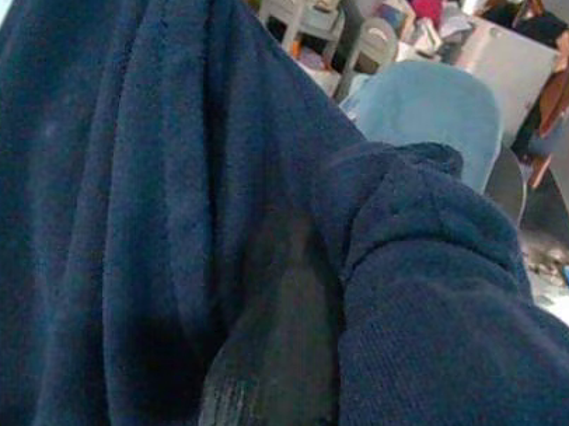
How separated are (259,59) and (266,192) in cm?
2.7

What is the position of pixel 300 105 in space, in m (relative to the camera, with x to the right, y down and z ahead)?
(0.003, -0.019, 0.102)

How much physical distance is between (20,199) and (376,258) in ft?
0.231

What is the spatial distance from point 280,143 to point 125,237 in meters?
0.031

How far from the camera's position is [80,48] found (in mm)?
108

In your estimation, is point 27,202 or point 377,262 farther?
point 27,202

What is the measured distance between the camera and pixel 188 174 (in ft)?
0.286

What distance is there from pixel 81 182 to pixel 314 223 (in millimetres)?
40

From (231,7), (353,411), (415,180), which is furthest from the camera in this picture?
(231,7)

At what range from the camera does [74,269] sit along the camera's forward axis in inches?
3.53

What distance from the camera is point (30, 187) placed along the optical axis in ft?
0.347

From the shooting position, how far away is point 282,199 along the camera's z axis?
0.091 m

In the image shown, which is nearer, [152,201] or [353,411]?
[353,411]

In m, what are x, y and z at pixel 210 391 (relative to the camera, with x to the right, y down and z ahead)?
(-0.008, 0.020, 0.064)

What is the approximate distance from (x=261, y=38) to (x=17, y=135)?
0.161 feet

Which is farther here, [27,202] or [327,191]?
[27,202]

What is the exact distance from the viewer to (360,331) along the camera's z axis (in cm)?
6.2

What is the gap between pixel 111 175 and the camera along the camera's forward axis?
9.0cm

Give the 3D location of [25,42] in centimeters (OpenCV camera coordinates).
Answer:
(-4.8, -3.1, 10.6)

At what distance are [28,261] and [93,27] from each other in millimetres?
45

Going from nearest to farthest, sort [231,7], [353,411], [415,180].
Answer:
1. [353,411]
2. [415,180]
3. [231,7]

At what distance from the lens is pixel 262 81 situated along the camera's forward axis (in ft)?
0.335

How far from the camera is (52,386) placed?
8.5cm
